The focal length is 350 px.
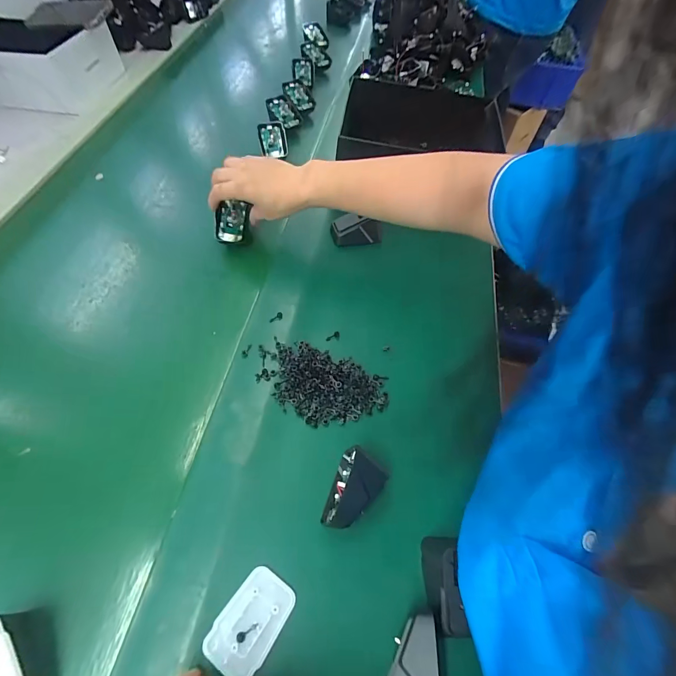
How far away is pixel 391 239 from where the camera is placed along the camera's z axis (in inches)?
20.15

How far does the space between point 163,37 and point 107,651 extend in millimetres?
1072

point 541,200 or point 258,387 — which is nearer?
point 541,200

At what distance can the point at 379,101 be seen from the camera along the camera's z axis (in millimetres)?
569

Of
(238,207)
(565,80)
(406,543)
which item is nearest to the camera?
(406,543)

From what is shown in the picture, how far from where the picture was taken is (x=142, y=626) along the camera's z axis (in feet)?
0.824

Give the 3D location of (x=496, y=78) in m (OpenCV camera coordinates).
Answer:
(0.432, -0.710, 1.027)

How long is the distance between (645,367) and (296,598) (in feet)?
0.945

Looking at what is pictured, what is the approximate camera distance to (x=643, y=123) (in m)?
1.893

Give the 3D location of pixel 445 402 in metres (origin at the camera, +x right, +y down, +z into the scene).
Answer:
(0.117, 0.074, 0.388)

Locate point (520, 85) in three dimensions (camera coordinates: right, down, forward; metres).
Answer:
(0.661, -0.914, 1.362)

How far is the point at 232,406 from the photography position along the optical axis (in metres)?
0.354

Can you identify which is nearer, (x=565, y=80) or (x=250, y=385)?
(x=250, y=385)

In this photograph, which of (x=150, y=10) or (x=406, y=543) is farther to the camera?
(x=150, y=10)

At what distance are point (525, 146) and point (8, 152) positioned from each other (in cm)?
192.1

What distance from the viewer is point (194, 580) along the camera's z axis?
26.7cm

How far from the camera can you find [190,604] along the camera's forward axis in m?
0.258

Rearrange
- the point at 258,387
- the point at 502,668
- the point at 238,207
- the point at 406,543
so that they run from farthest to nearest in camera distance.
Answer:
the point at 238,207 > the point at 258,387 > the point at 406,543 > the point at 502,668

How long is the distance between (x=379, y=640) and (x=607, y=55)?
2.510 meters

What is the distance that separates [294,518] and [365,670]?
0.390ft

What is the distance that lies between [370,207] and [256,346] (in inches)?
7.94

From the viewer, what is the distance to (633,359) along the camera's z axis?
20.0 centimetres

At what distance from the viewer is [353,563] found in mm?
284
